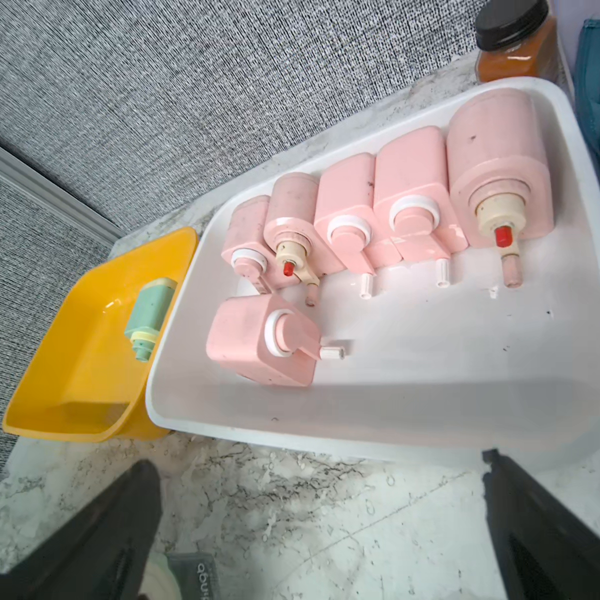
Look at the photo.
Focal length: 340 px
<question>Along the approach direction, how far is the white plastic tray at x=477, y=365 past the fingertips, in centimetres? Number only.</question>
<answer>12.5</answer>
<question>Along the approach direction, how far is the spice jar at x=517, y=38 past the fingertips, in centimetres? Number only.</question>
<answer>21.2</answer>
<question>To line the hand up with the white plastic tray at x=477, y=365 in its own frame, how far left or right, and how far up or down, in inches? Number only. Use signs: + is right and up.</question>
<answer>4.2, -2.3</answer>
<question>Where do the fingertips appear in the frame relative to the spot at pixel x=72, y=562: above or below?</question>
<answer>above</answer>
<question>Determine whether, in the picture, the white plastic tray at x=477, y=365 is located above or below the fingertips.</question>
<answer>above</answer>
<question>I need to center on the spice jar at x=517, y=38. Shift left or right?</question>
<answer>right</answer>
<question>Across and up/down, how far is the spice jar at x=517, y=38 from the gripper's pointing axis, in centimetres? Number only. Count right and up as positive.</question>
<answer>13.1, 12.9</answer>
